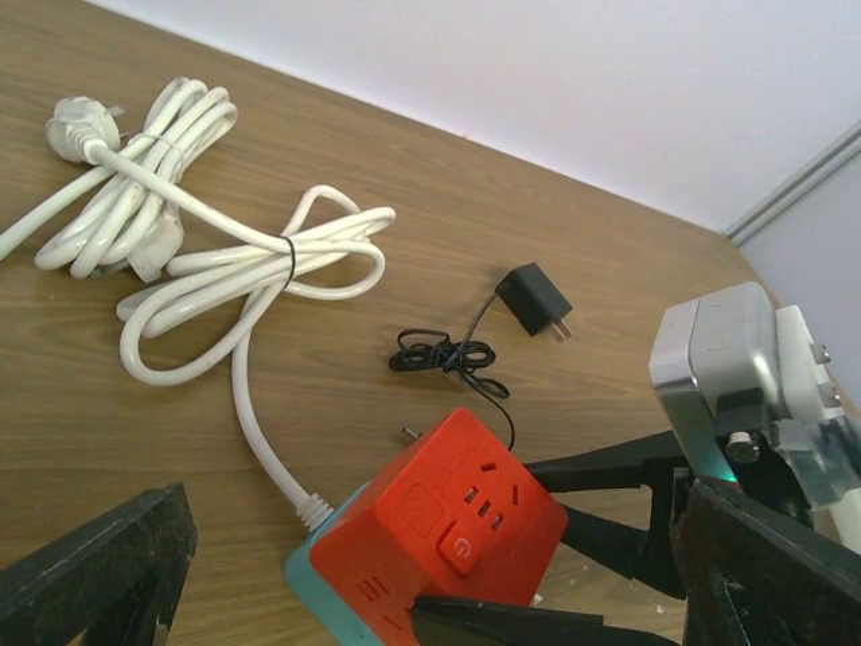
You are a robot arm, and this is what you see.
Find: distance between gripper tips and the black plug. [inches] Digits only.
Answer: 12.3
distance left right from fingers to the red cube socket, in inches?
Answer: 0.3 right
How far must the jaws travel forward to reach the level of the red cube socket, in inches? Digits only.
Answer: 2.2
Looking at the wrist camera feed, what's the up/down separation between the red cube socket and the gripper's pointing line, in inches?
Answer: 2.2 down
